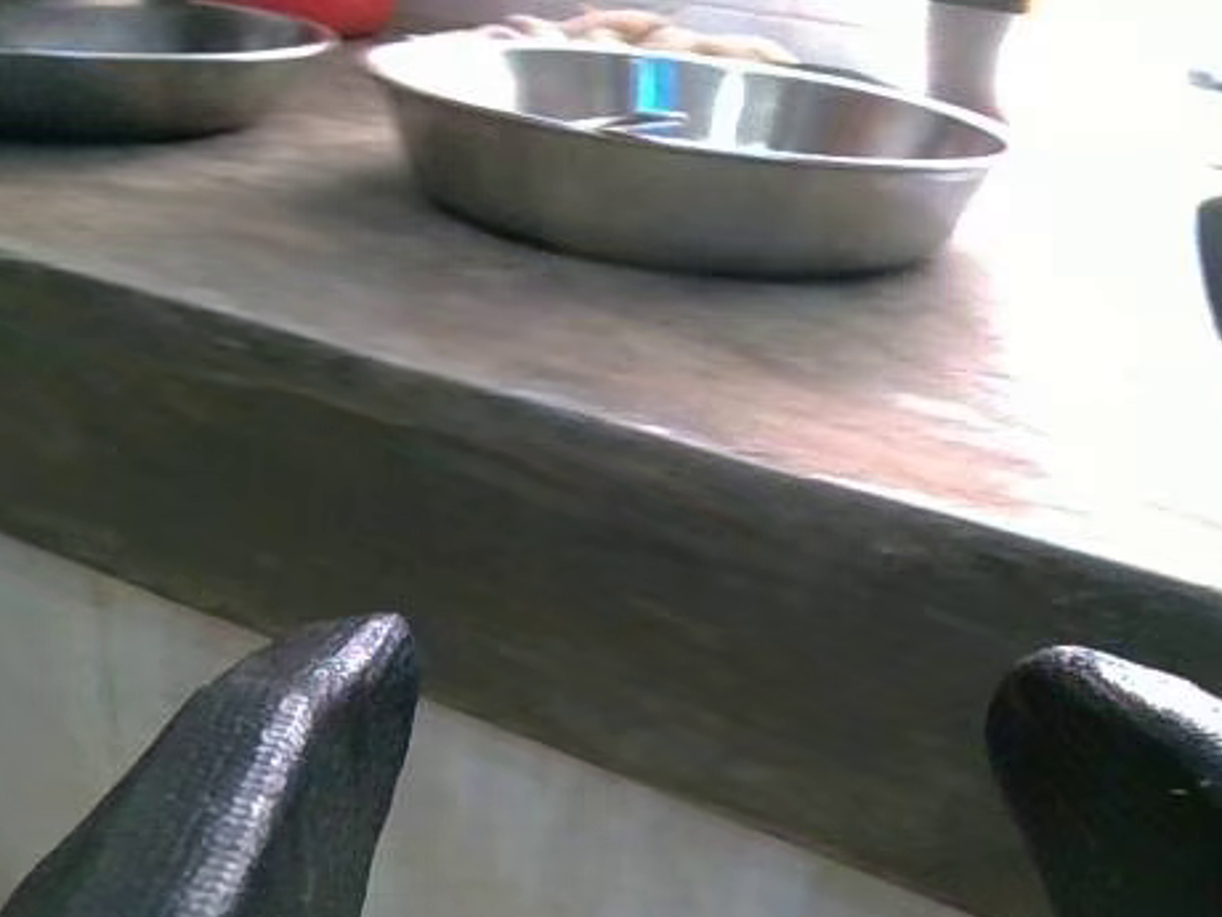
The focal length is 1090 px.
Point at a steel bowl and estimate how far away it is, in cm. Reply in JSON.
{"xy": [654, 160], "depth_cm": 23.7}
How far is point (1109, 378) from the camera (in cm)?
23.7
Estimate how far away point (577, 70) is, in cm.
36.9
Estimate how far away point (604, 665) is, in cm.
20.9
